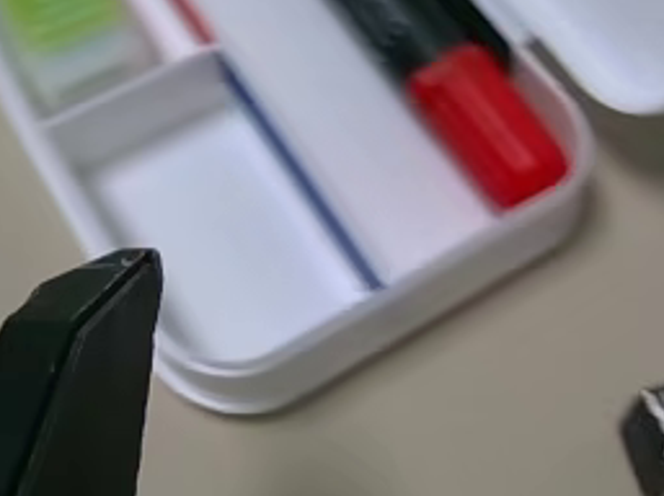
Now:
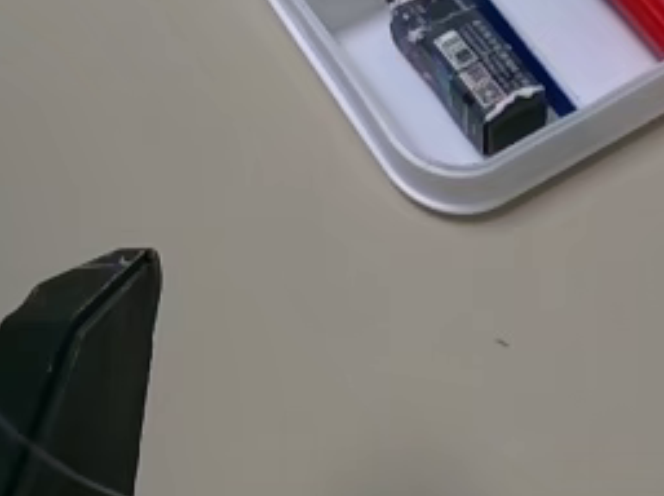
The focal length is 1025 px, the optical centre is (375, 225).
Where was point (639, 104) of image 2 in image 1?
[467, 270]
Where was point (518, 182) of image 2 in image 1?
[314, 371]
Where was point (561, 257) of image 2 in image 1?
[368, 469]
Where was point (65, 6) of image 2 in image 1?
out of view
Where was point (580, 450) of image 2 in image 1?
out of view
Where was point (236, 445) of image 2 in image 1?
out of view
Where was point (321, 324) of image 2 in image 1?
out of view
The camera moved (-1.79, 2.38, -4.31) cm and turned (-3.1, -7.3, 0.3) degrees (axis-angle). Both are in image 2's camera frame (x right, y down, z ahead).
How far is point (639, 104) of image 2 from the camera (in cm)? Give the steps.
Match in image 1: (467, 270)
Lens distortion: small
Without the rotation = (467, 270) rotated by (3.1, 7.3, -0.3) degrees = (601, 214)
Shift in y = 214 - 104 = 110 px
Pixels from centre = 214 - 225 = -11 px
Depth = (focal length * move down - pixels from centre * move ahead) / shift = (1025 * 2.38 - (-11) * (-4.31)) / 110 = (2439.5 - 47.41) / 110 = 2392.09 / 110 = 21.7 cm
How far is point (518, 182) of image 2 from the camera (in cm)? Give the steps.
Match in image 1: (314, 371)
Lens distortion: small
Without the rotation = (314, 371) rotated by (3.1, 7.3, -0.3) degrees = (445, 315)
Shift in y = 315 - 182 = 133 px
Pixels from centre = 315 - 225 = 90 px
Depth = (focal length * move down - pixels from centre * move ahead) / shift = (1025 * 2.38 - 90 * (-4.31)) / 133 = (2439.5 - (-387.9)) / 133 = 2827.4 / 133 = 21.3 cm
